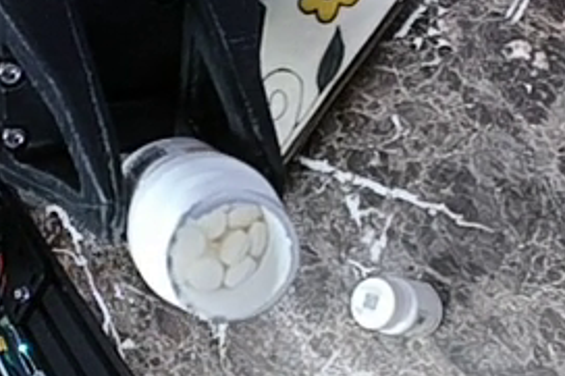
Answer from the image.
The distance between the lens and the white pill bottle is 131 millimetres.
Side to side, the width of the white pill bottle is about 34 millimetres.
